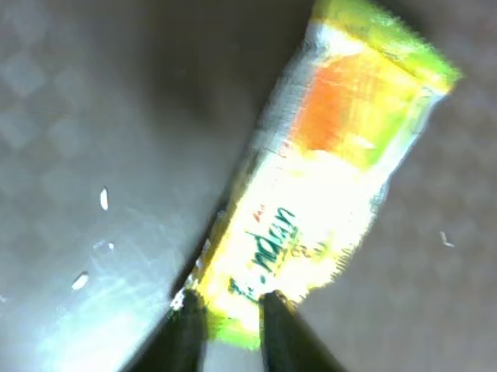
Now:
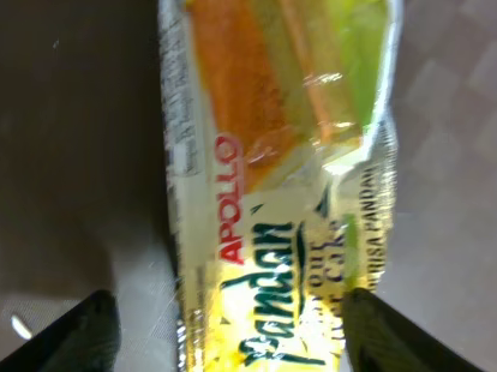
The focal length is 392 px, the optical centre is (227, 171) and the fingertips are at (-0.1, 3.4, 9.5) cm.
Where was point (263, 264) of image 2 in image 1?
[270, 233]
